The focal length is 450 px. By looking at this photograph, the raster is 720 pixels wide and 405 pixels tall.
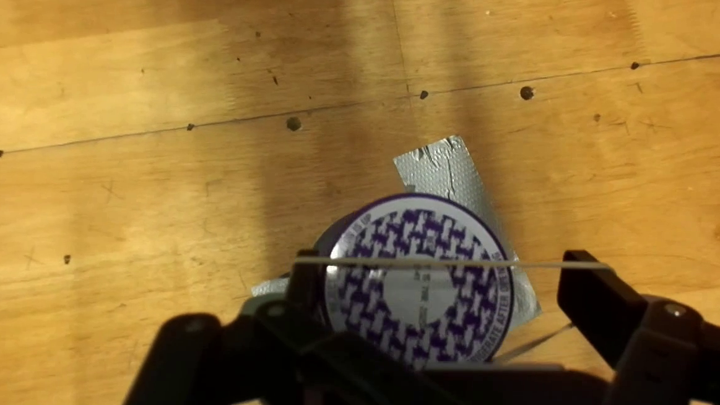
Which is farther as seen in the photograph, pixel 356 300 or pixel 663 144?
pixel 663 144

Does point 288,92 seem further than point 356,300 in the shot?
Yes

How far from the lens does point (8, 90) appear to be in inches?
11.88

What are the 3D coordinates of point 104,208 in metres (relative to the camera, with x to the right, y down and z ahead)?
(-0.163, 0.004, 0.290)

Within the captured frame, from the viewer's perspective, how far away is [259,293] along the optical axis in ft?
0.921

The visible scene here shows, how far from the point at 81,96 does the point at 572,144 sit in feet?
1.070

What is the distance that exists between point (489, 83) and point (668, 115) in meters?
0.118

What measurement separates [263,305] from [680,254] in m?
0.282

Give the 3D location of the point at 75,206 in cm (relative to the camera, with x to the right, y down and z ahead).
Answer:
(-18.2, 0.3, 29.0)

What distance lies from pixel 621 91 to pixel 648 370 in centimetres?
26.7

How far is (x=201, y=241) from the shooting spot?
0.287 meters

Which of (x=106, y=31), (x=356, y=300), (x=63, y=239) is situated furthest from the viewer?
(x=106, y=31)

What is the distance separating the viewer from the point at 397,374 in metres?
0.085

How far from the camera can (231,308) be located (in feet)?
0.917

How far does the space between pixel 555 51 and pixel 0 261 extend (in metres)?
0.384

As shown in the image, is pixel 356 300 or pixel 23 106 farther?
pixel 23 106

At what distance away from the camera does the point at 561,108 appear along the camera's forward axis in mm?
300

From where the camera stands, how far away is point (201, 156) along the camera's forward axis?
0.968ft

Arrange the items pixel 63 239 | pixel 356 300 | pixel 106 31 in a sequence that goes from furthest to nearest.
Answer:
pixel 106 31, pixel 63 239, pixel 356 300

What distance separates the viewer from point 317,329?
106mm

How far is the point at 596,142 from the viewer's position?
0.297 meters

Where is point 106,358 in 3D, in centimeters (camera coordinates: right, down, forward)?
(-15.3, 9.4, 27.4)

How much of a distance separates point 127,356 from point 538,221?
0.267m
